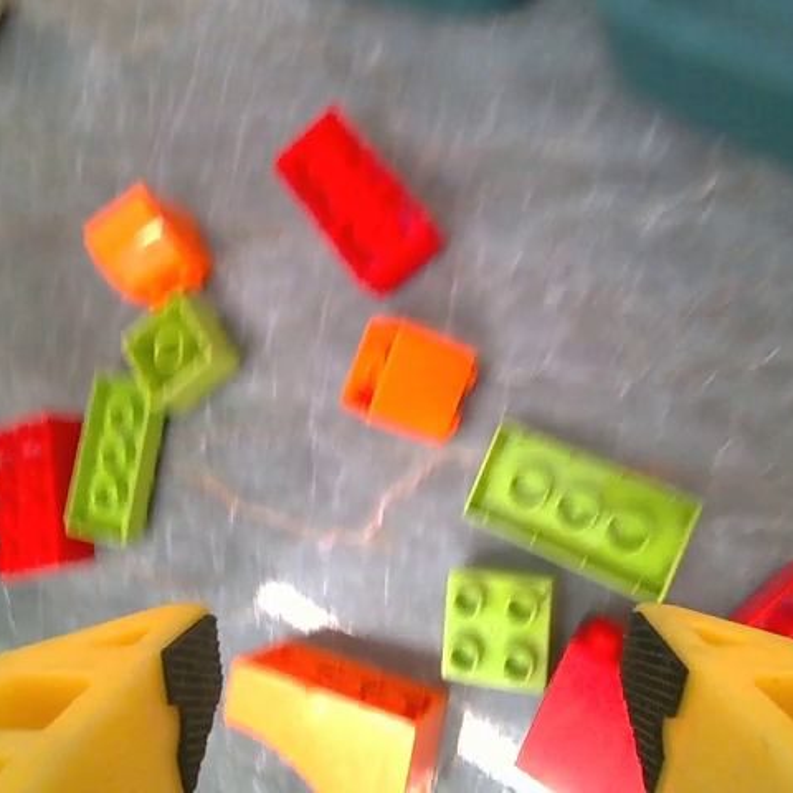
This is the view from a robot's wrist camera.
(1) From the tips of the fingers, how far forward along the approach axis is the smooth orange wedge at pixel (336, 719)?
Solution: 2.4 inches
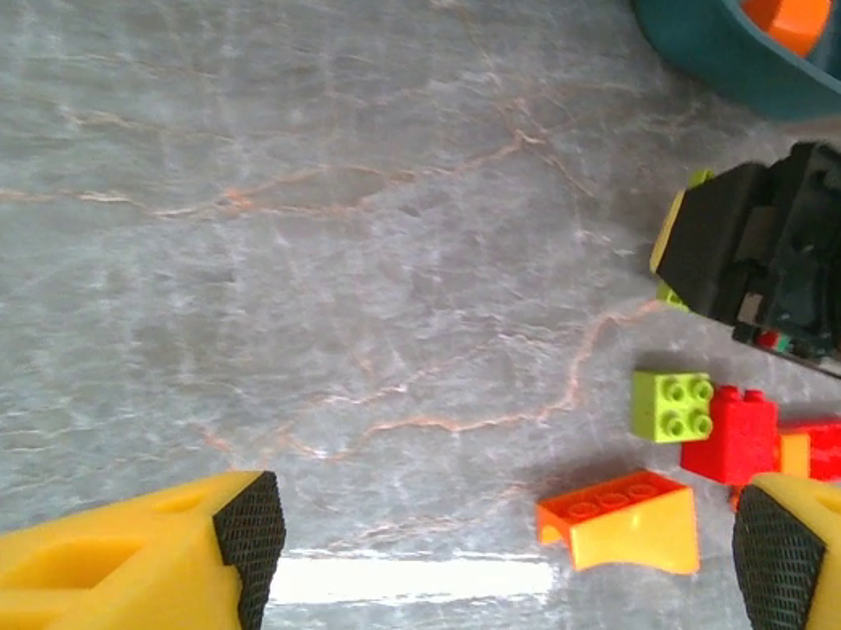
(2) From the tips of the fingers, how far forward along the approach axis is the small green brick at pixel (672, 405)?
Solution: 6.7 inches
